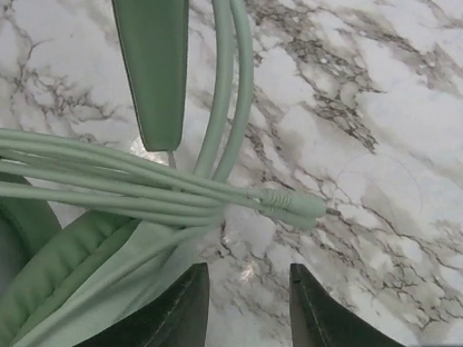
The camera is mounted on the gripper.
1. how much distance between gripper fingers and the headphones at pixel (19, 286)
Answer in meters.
0.078m
